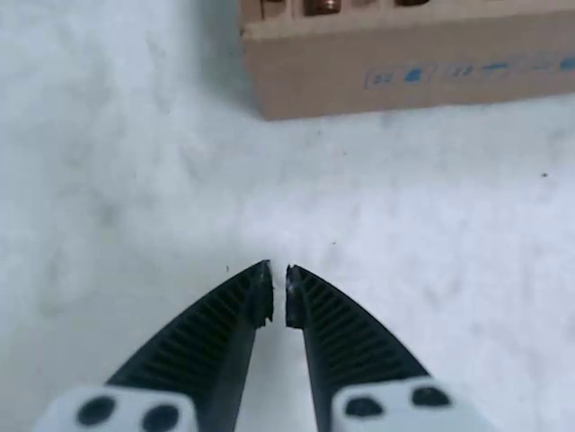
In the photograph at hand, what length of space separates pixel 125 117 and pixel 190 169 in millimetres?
34

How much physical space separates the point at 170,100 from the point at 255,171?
0.149ft

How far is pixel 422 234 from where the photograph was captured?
0.170 meters

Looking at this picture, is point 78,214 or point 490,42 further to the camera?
point 78,214

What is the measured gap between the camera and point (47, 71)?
0.159m

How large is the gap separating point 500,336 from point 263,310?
0.101 metres

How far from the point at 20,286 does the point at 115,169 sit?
0.186ft

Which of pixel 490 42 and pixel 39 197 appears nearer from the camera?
pixel 490 42

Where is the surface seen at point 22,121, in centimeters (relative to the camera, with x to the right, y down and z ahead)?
(-10.6, -3.6, 15.7)

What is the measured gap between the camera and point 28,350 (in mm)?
152

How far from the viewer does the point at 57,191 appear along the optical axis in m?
0.160

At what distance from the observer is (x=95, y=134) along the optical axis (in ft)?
0.545

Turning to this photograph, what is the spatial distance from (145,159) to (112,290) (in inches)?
2.12

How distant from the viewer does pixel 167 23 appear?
0.543ft

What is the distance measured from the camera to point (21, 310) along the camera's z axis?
153 millimetres

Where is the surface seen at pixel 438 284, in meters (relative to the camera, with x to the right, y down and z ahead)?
(0.059, 0.028, 0.167)

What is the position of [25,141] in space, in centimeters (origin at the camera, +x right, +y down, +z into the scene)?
(-10.5, -2.9, 15.7)

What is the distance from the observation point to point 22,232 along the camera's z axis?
0.512 ft

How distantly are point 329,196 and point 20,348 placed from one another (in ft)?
0.435

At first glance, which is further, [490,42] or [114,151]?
[114,151]

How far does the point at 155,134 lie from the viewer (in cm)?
16.9
